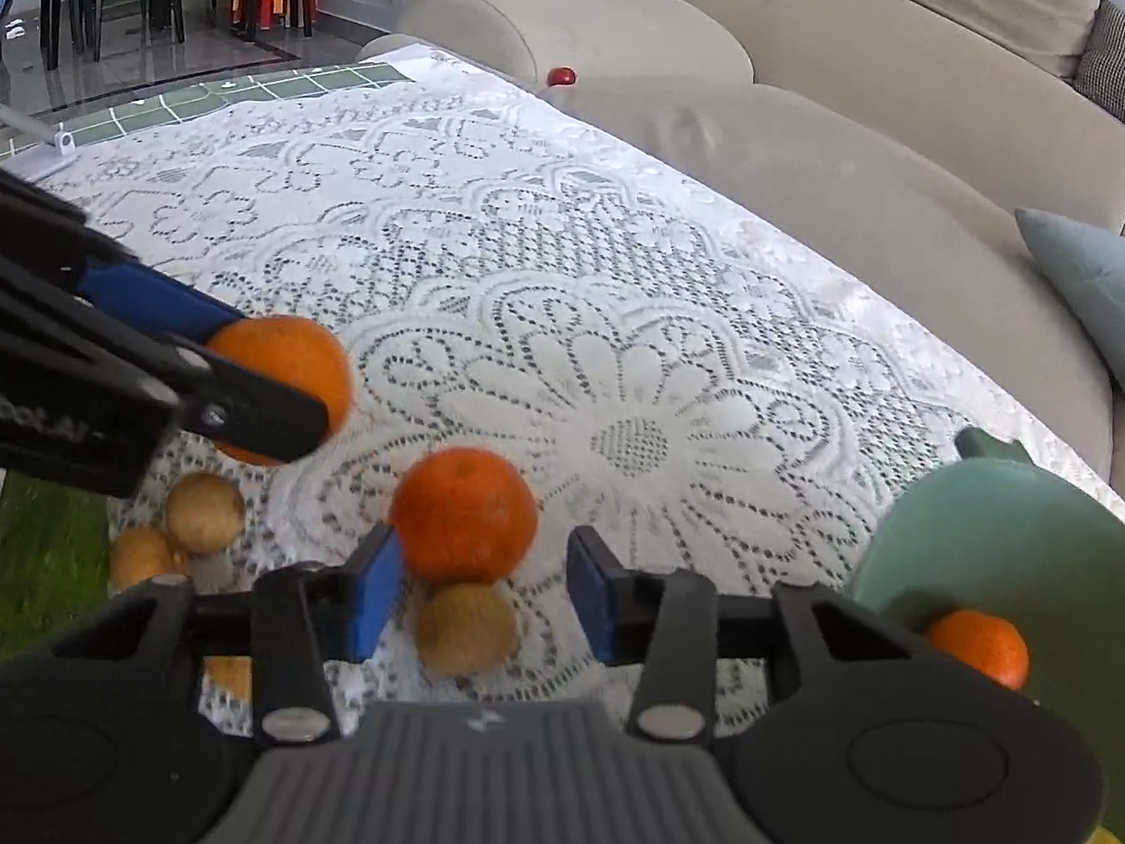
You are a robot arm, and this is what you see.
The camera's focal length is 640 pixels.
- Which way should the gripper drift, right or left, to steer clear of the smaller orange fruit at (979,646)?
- Left.
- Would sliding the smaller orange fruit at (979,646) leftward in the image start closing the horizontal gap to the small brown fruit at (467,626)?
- Yes.
